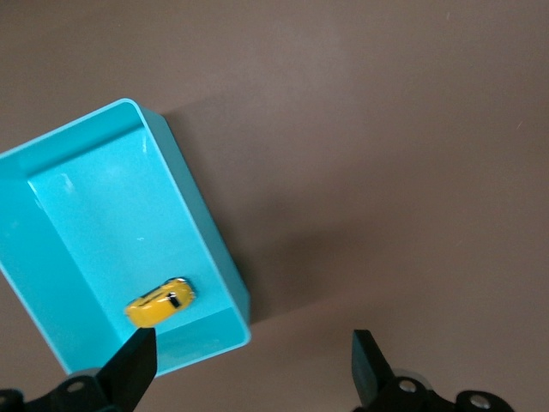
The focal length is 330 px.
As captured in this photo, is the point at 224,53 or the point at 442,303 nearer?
the point at 224,53

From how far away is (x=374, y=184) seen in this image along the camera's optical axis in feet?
1.534

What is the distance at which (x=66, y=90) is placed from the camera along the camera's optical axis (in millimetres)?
440

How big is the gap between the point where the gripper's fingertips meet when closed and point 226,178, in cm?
32.6

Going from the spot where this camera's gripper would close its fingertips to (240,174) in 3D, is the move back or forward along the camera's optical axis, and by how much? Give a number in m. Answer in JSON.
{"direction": "forward", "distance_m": 0.301}

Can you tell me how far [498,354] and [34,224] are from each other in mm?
723

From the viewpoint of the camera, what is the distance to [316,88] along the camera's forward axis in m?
0.438

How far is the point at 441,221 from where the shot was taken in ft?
1.574

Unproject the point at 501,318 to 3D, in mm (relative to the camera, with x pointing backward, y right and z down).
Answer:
(-515, 350, 169)

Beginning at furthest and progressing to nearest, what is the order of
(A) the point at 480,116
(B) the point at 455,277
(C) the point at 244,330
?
(B) the point at 455,277, (A) the point at 480,116, (C) the point at 244,330

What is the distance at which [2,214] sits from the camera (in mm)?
405

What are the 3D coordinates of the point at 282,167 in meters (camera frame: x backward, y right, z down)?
(-0.463, 0.008, -0.058)

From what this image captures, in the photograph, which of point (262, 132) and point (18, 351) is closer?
point (262, 132)

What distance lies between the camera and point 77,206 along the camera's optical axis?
474 mm

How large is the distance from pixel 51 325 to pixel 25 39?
0.367 meters

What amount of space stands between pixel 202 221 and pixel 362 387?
31.2 cm

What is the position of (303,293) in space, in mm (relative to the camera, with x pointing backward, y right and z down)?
(-506, 40, 127)

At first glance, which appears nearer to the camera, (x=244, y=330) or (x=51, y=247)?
(x=244, y=330)

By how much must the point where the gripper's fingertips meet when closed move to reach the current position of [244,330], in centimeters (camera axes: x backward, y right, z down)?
(-24.2, -2.9, 8.6)

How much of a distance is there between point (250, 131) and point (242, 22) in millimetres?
136

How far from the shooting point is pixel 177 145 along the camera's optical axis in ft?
1.473

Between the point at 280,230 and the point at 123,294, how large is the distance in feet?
0.858

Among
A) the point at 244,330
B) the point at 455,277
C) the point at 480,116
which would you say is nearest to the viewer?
the point at 244,330

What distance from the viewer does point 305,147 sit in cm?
45.6

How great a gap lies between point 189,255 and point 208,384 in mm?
227

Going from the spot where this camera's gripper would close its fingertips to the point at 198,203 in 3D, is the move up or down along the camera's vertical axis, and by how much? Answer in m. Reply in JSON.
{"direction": "up", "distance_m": 0.070}

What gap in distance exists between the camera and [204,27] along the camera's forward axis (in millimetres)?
422
